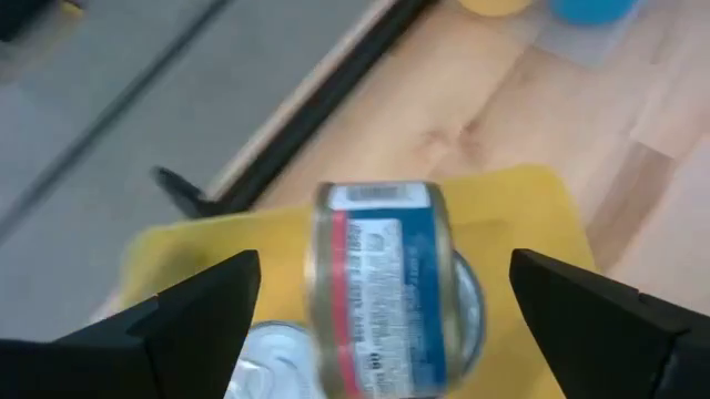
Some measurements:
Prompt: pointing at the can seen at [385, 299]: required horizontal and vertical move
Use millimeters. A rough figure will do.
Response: 3 millimeters to the left, 2 millimeters down

